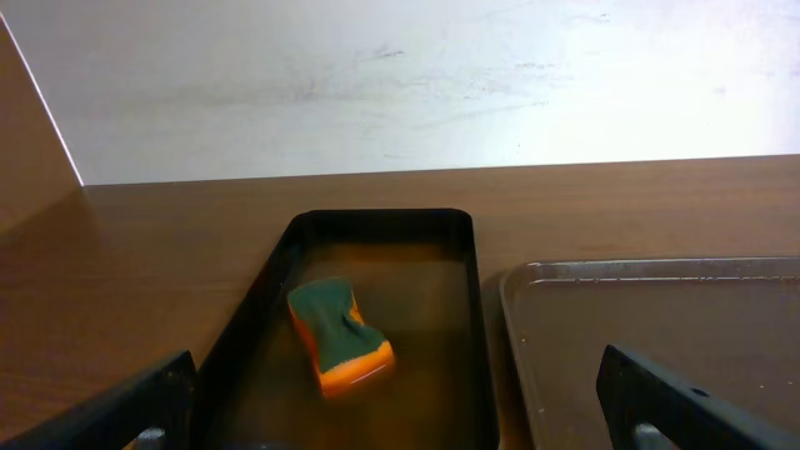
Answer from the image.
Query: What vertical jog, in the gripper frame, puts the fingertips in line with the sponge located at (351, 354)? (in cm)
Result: 13.3 cm down
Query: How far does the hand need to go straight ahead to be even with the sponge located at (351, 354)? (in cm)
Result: 14.4 cm
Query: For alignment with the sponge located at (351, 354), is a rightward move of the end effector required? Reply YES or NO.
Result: NO
